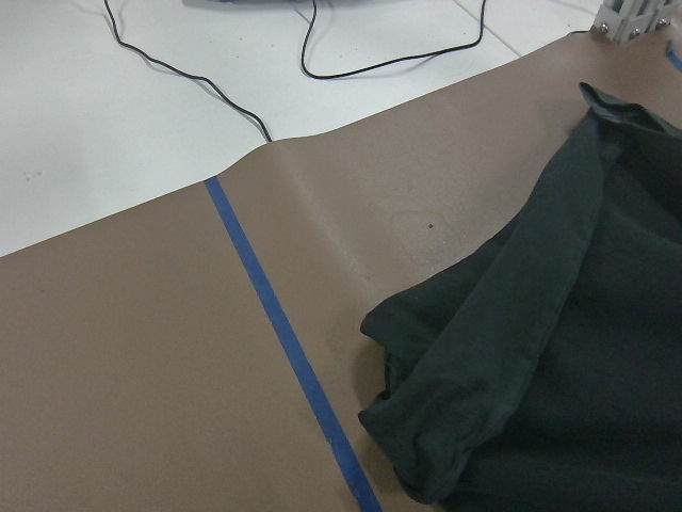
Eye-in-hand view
What depth does the camera see pixel (25, 347) at? A rough figure will do.
approx. 30 centimetres

between pixel (321, 34) and pixel (218, 348) which is further from camera
pixel (321, 34)

I'm trying to figure out if pixel (14, 32) or pixel (627, 440) is closer to the camera. Which?
pixel (627, 440)

Please tell me the depth of pixel (174, 443) as seen from the camera. A rough figure will do.
approx. 27 centimetres

How far back from the lens is pixel (463, 490)? A rough figure will do.
approx. 25 centimetres

